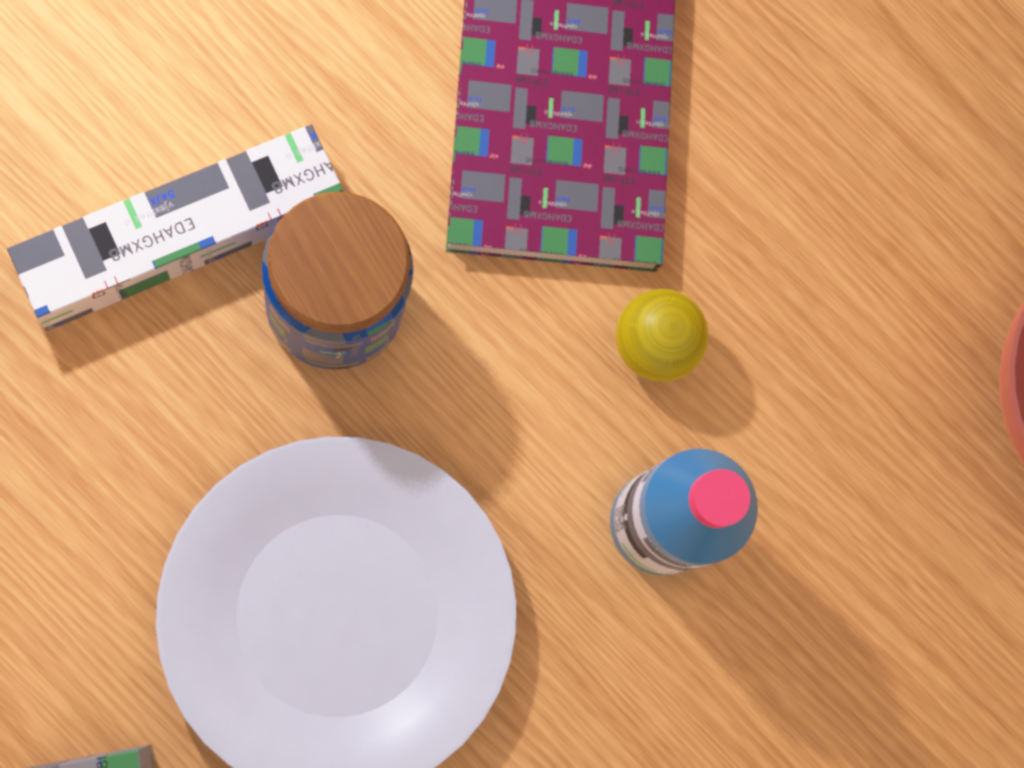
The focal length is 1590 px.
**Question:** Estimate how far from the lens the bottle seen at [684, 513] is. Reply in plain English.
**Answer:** It's roughly 85.4 cm from the lens.

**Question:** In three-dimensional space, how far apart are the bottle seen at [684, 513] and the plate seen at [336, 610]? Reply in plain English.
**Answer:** Best guess: 22.4 cm.

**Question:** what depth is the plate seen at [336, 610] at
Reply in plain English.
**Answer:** I'd say 93.9 cm.

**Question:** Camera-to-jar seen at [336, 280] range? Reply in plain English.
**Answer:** Somewhere near 86.7 cm.

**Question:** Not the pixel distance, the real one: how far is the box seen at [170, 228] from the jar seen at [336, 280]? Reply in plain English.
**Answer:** approx 12.8 cm

